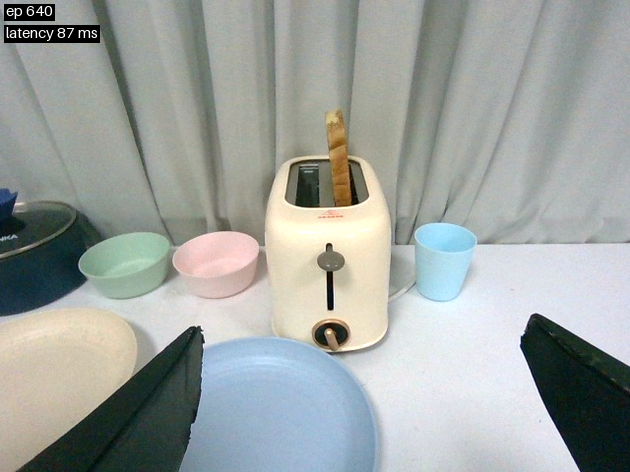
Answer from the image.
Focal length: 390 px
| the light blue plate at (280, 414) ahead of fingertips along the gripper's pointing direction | 6.4 in. |
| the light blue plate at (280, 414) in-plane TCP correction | Left 1.7 in; down 10.2 in. |
